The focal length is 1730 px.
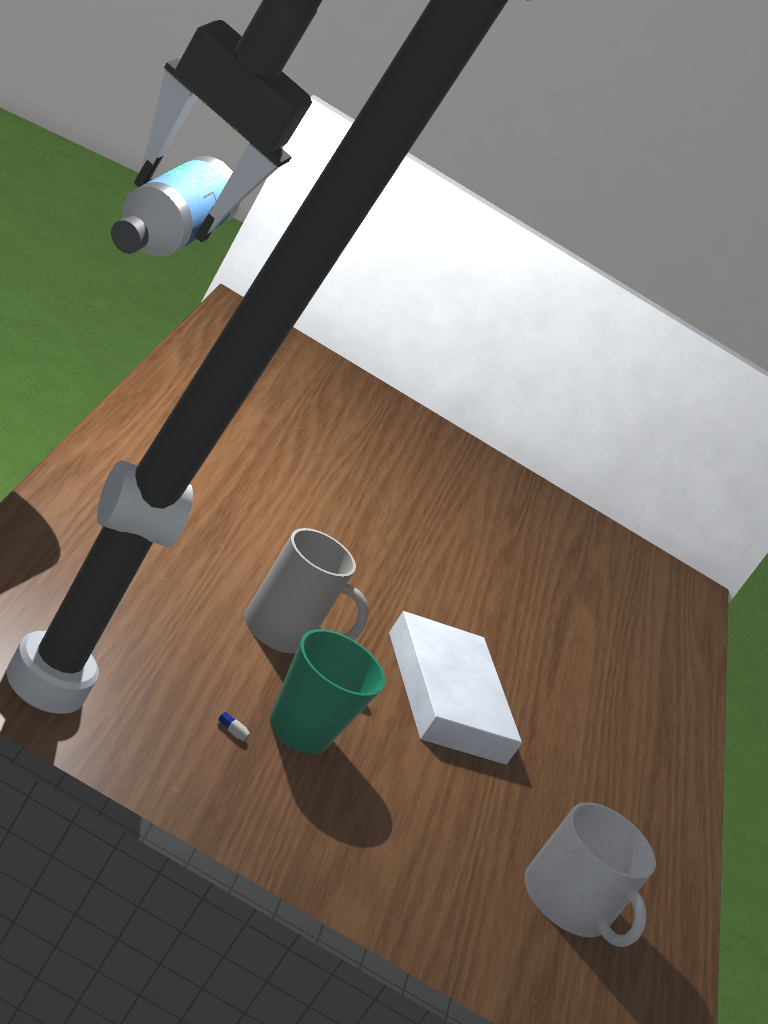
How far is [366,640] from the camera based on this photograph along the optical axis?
1.732 meters

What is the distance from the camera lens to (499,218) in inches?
85.09

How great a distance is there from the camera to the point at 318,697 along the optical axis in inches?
58.54

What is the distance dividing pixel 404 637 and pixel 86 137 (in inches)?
111.75

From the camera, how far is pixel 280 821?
4.702 ft

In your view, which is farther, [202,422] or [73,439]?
[73,439]

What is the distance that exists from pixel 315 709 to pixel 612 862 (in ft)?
1.024

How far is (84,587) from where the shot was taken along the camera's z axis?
135.2 centimetres

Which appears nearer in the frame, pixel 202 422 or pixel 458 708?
pixel 202 422

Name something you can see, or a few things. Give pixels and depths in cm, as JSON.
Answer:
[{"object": "plug", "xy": [234, 726], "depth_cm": 148.9}, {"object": "cup", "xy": [318, 701], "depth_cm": 148.9}]

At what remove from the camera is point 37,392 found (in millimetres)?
3191

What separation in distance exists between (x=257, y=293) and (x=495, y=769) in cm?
64.3

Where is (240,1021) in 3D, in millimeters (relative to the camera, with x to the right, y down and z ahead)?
(-87, 310, 1052)

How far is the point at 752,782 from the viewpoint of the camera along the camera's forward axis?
3.374 meters

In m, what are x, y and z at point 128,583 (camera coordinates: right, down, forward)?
(-0.200, 0.056, 1.357)

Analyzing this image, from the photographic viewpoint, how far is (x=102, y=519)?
4.326 ft

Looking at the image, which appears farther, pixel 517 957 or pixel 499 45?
pixel 499 45

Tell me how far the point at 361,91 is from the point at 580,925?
308.1cm
